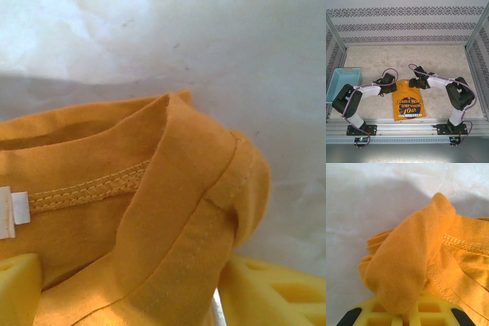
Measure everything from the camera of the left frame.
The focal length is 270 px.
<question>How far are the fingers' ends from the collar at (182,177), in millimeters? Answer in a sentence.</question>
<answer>The straight-line distance between the gripper tips and the collar at (182,177) is 38mm.</answer>
